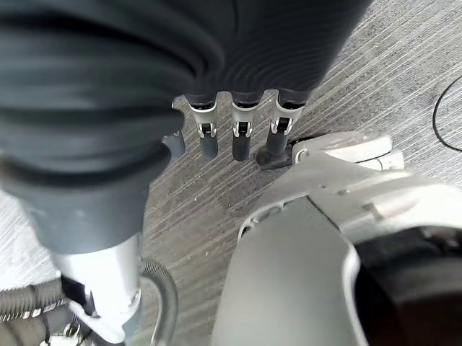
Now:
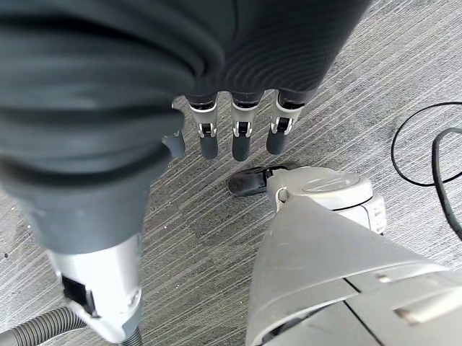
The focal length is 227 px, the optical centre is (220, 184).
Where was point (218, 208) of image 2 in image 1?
[245, 181]
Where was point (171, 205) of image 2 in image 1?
[200, 178]
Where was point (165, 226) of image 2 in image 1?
[195, 198]
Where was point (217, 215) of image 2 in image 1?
[244, 188]
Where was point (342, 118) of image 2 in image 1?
[378, 85]
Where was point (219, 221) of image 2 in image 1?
[246, 194]
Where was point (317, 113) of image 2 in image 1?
[352, 81]
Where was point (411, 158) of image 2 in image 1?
[452, 126]
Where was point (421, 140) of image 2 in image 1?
out of view
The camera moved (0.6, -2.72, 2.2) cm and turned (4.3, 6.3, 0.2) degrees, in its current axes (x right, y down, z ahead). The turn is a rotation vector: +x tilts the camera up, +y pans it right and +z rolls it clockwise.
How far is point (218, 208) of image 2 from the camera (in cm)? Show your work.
Same point in image 1: (245, 181)
Lens distortion: small
Corrected for the turn = (245, 181) rotated by (-4.3, -6.3, -0.2) degrees = (220, 198)
Parallax in y = 198 - 208 = -10 px
Pixels from centre = 198 - 184 = 14 px
Depth = (focal length * move down - pixels from centre * move ahead) / parallax = (227 * (-2.72) - 14 * 2.2) / (-10) = (-617.44 - 30.8) / (-10) = -648.24 / (-10) = 64.8 cm
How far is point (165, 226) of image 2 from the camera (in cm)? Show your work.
Same point in image 1: (195, 198)
Lens distortion: small
Corrected for the turn = (195, 198) rotated by (-4.3, -6.3, -0.2) degrees = (169, 216)
Parallax in y = 216 - 226 = -10 px
Pixels from centre = 216 - 184 = 32 px
Depth = (focal length * move down - pixels from centre * move ahead) / parallax = (227 * (-2.72) - 32 * 2.2) / (-10) = (-617.44 - 70.4) / (-10) = -687.84 / (-10) = 68.8 cm
